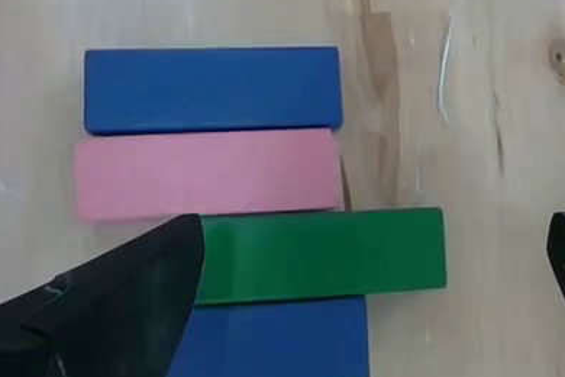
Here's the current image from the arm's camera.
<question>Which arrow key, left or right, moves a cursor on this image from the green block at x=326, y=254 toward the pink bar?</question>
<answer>Left.</answer>
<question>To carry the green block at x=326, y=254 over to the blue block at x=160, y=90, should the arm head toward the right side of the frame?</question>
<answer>No.</answer>
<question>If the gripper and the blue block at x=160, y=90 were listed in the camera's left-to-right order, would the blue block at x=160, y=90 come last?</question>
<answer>No.</answer>
